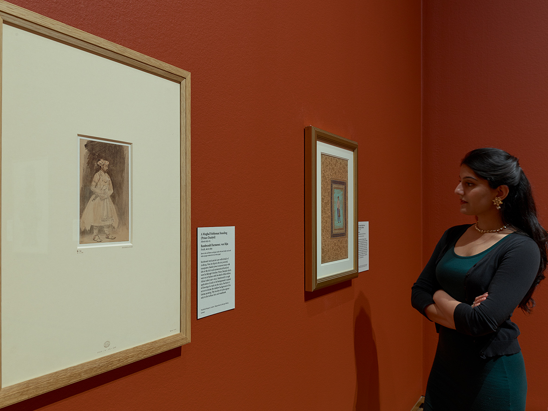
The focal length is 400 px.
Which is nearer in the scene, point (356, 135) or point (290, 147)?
point (290, 147)

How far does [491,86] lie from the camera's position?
3.19 m

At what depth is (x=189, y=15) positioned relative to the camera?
1.28 meters

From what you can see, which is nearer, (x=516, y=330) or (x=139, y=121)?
(x=139, y=121)

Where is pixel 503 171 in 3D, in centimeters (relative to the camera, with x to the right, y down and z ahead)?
(109, -16, 188)

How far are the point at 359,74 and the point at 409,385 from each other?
2.45 meters

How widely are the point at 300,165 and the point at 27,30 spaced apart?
3.93ft

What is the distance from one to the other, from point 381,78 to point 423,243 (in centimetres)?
155

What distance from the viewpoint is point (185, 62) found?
1.26 metres

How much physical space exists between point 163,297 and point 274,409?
33.1 inches

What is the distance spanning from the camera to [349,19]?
2330mm

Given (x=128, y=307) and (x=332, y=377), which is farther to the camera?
(x=332, y=377)

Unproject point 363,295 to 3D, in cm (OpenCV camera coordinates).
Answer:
(55, 56, 246)

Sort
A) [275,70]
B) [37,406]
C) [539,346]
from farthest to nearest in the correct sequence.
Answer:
1. [539,346]
2. [275,70]
3. [37,406]

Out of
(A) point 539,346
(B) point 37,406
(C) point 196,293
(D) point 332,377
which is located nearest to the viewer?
(B) point 37,406

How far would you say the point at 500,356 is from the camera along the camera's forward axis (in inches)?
71.8

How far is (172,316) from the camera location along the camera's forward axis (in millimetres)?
1172

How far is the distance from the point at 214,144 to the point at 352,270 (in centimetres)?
124

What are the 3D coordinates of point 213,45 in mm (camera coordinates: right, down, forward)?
(-209, -551, 1365)

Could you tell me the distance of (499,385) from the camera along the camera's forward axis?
5.92 ft

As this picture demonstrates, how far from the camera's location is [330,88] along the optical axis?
2.12m

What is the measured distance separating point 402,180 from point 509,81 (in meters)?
1.16

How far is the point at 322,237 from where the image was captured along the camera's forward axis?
195 centimetres
